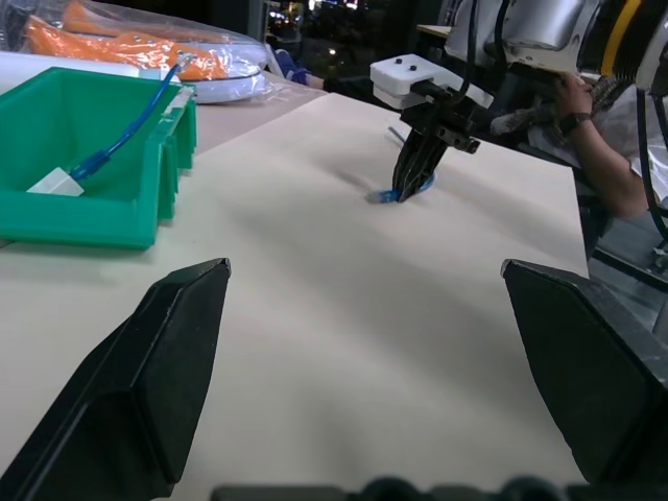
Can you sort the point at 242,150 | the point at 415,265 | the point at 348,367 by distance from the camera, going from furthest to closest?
the point at 242,150
the point at 415,265
the point at 348,367

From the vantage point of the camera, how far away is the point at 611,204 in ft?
3.09

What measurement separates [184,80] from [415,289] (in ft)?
1.29

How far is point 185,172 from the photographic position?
0.39 metres

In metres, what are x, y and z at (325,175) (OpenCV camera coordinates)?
(-0.010, -0.078, 0.433)

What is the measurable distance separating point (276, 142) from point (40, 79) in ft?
0.79

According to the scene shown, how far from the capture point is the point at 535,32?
0.961 ft

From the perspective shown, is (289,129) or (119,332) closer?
(119,332)

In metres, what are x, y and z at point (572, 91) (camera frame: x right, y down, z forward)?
(0.558, -0.374, 0.956)

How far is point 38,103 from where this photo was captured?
0.30 meters

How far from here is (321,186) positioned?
41.2 centimetres

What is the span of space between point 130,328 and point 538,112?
120.3cm

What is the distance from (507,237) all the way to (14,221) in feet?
1.28

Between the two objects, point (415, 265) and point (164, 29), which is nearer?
point (415, 265)

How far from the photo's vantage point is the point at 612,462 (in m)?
0.07

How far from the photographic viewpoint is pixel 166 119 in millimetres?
297

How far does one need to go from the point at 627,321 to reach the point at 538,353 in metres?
0.02

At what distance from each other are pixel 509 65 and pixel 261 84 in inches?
12.62

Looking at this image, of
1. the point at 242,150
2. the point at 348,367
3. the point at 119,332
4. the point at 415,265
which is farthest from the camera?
the point at 242,150

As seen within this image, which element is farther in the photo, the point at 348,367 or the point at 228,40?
the point at 228,40

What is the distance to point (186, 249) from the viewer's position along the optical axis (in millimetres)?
296

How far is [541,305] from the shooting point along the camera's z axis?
8.6 cm

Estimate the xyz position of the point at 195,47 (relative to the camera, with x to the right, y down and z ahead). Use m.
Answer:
(-0.176, -0.256, 0.513)
